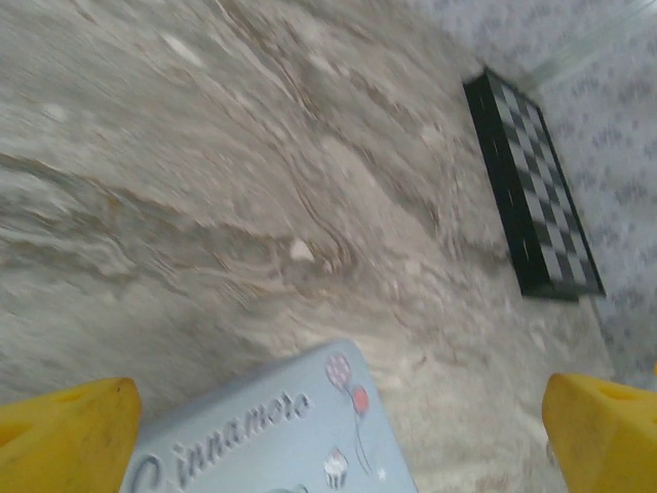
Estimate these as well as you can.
Guess how far the point at (440, 306) is from the lens. Tell me briefly. 40.4 cm or so.
The checkerboard at pixel (534, 195) and the tin lid at pixel (277, 431): distance? Tell me briefly. Looks like 51.2 cm.
What's the camera depth reading for the checkerboard at pixel (534, 195)? Tell me briefly. About 55.7 cm.
Distance of the tin lid at pixel (277, 431) from the lens? Answer in a sentence. That's 17.3 cm.
